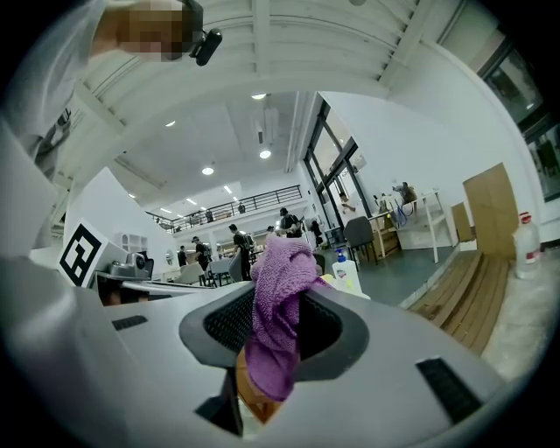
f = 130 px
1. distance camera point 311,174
roughly 228.5in
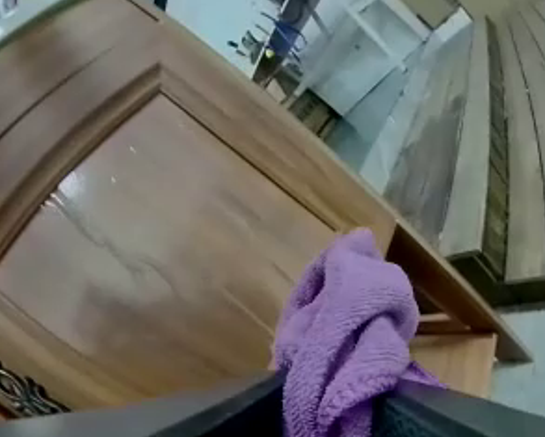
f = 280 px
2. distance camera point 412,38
roughly 61.2in
